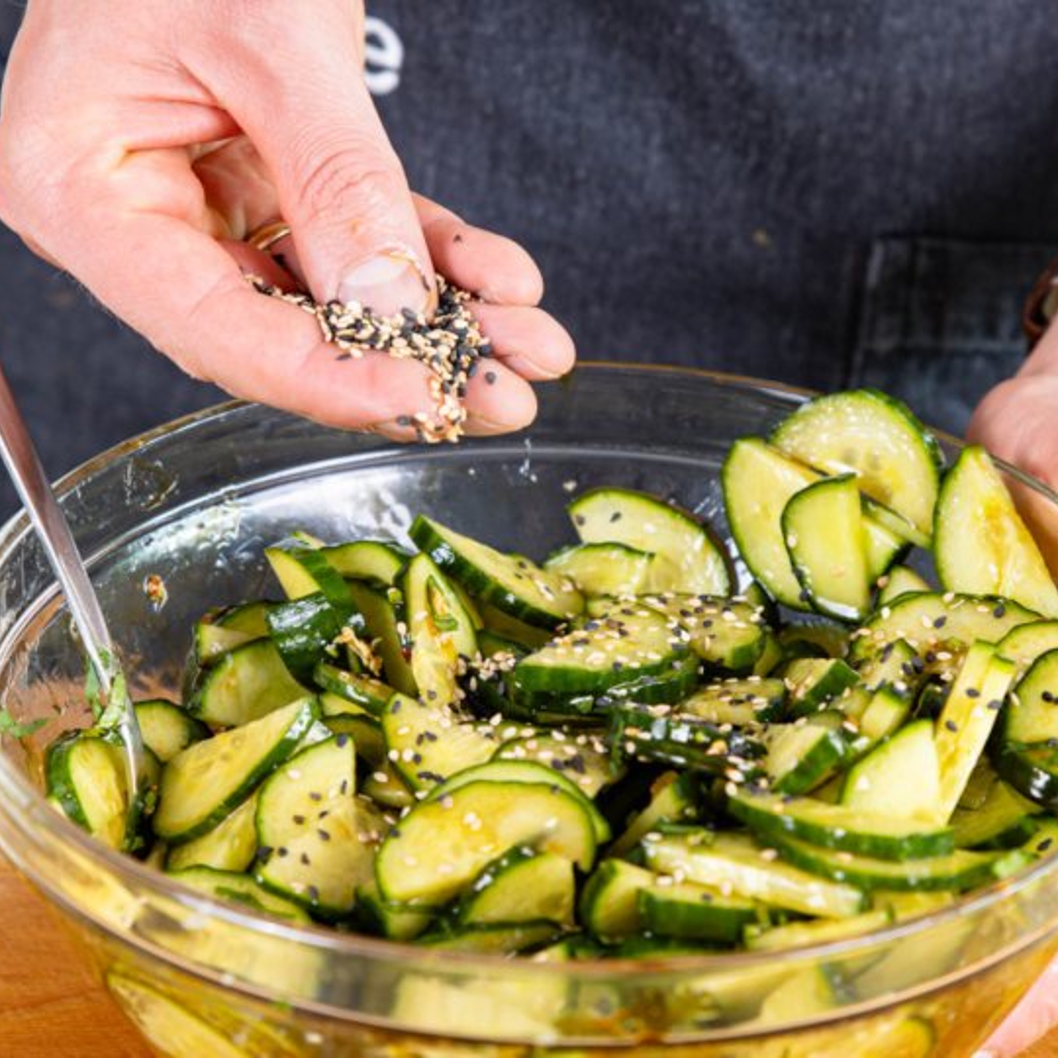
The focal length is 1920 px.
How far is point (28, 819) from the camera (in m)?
0.333
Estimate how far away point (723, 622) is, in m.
0.426
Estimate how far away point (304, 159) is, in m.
0.413
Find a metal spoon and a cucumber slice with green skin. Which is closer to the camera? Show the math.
Metal spoon: pixel (6, 439), depth: about 39.5 cm
Cucumber slice with green skin: pixel (888, 870), depth: about 33.3 cm
Comparison: 33.3 < 39.5
Closer to the camera: cucumber slice with green skin
